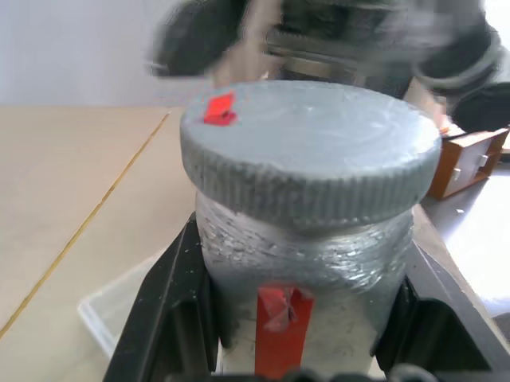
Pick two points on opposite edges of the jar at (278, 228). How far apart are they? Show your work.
True size: about 4.1 cm
Edges: (198, 228), (410, 228)
Size in the image = 410 - 198 = 212 px
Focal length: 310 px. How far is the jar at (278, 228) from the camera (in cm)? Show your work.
Depth = focal length * true size / size in the image = 310 * 4.1 / 212 = 6.0 cm
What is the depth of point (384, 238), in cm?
5.6
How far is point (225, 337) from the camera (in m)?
0.070
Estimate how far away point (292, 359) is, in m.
0.064
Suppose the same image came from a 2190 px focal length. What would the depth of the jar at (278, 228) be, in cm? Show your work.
Depth = focal length * true size / size in the image = 2190 * 4.1 / 212 = 42.4 cm
